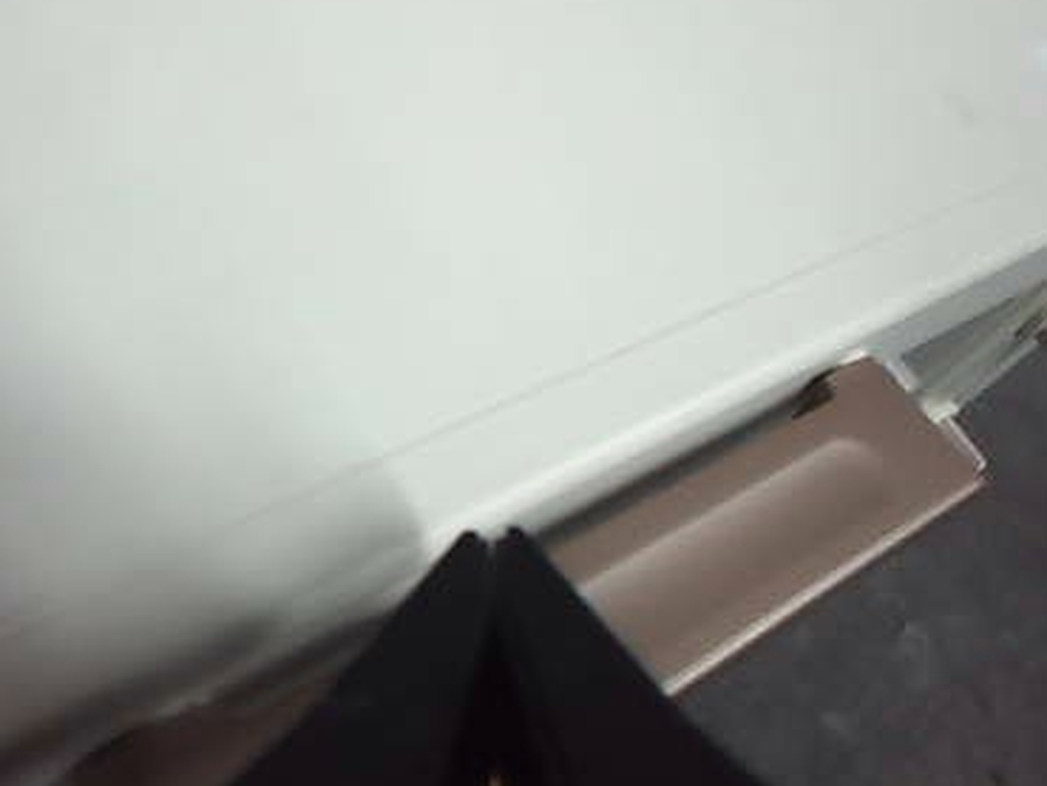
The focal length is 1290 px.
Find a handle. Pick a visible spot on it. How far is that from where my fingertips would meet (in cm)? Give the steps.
Where the fingertips would meet: at (506, 564), depth ~ 12.3 cm
Handle: at (787, 523), depth ~ 18.6 cm
Ahead = object depth - fingertip depth = 18.6 - 12.3 = 6.3 cm
Right of the fingertips ~ 4.1 cm
Down from the fingertips ~ 0.9 cm
Total distance = sqrt(ahead**2 + right**2 + down**2) = sqrt(6.3**2 + 4.1**2 + 0.9**2) = 7.6 cm
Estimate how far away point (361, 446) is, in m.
0.159
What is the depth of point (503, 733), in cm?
11.1
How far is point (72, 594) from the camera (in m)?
0.138
